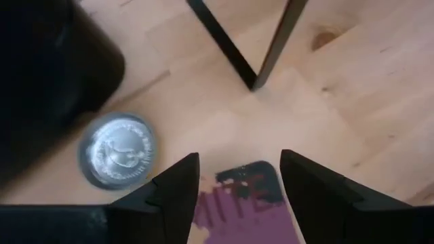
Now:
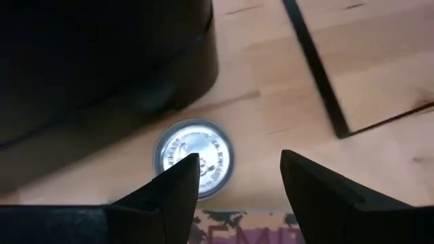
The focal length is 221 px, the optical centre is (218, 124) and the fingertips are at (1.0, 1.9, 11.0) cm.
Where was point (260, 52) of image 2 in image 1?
[162, 33]
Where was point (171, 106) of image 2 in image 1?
[81, 108]
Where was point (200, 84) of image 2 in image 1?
[107, 79]
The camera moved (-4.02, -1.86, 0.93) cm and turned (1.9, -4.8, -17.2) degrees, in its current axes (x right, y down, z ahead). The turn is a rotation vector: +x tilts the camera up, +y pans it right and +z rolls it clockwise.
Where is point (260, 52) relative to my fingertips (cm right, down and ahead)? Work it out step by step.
In image 1: (162, 33)
Lens distortion: small
With the camera's turn undone = (162, 33) rotated by (-1.9, 4.8, 17.2) degrees = (209, 33)
Parallax in x = 209 - 260 = -51 px
Pixels from centre = 209 - 218 = -9 px
Depth = (focal length * move right - pixels from centre * move ahead) / parallax = (221 * (-4.02) - (-9) * 0.93) / (-51) = (-888.42 - (-8.37)) / (-51) = -880.05 / (-51) = 17.3 cm
Right of the camera = (x - centre x) * depth / focal length = (260 - 218) * 17.3 / 221 = 3.3 cm
Down from the camera = (y - centre y) * depth / focal length = (52 - 124) * 17.3 / 221 = -5.6 cm
Offset = (right, down, depth) - fingertips = (3.3, -5.6, 17.3) - (1.0, 1.9, 11.0) = (2.3, -7.5, 6.3) cm
Between the fingers? no
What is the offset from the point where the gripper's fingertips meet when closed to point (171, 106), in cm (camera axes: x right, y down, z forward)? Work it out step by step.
In image 1: (81, 108)
Lens distortion: small
With the camera's turn undone = (81, 108) rotated by (-1.9, 4.8, 17.2) degrees = (115, 81)
Parallax in x = 115 - 171 = -56 px
Pixels from centre = 115 - 218 = -103 px
Depth = (focal length * move right - pixels from centre * move ahead) / parallax = (221 * (-4.02) - (-103) * 0.93) / (-56) = (-888.42 - (-95.79)) / (-56) = -792.63 / (-56) = 14.2 cm
Right of the camera = (x - centre x) * depth / focal length = (171 - 218) * 14.2 / 221 = -3.0 cm
Down from the camera = (y - centre y) * depth / focal length = (106 - 124) * 14.2 / 221 = -1.2 cm
Offset = (right, down, depth) - fingertips = (-3.0, -1.2, 14.2) - (1.0, 1.9, 11.0) = (-4.0, -3.1, 3.2) cm
Between the fingers? no
